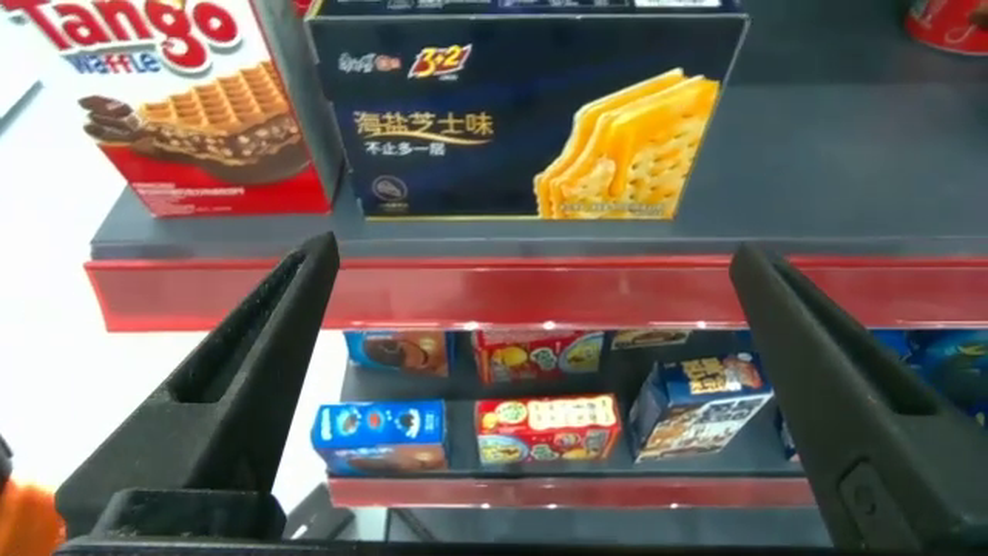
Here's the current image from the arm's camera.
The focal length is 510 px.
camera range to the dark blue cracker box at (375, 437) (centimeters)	44
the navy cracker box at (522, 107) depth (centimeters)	17
